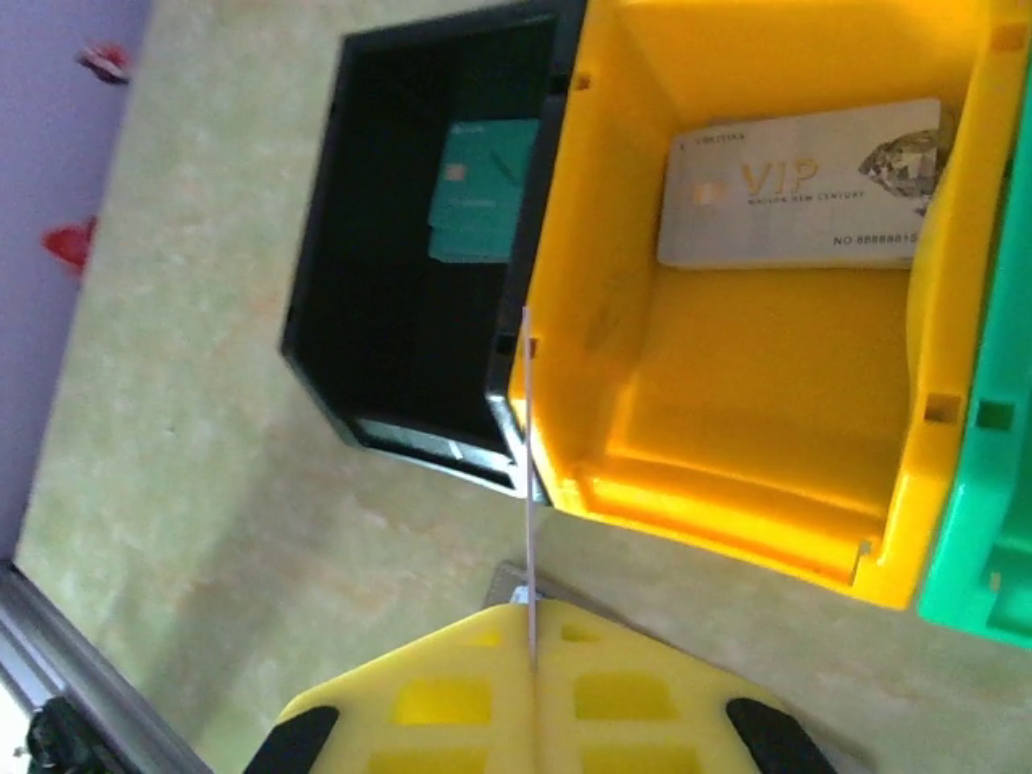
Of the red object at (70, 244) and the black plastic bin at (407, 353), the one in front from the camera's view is the black plastic bin.
